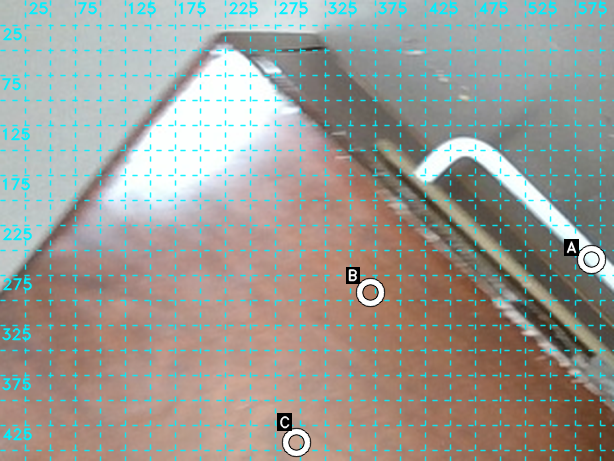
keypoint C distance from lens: 309 mm
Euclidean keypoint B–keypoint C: 72 mm
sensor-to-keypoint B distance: 288 mm
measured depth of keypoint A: 323 mm
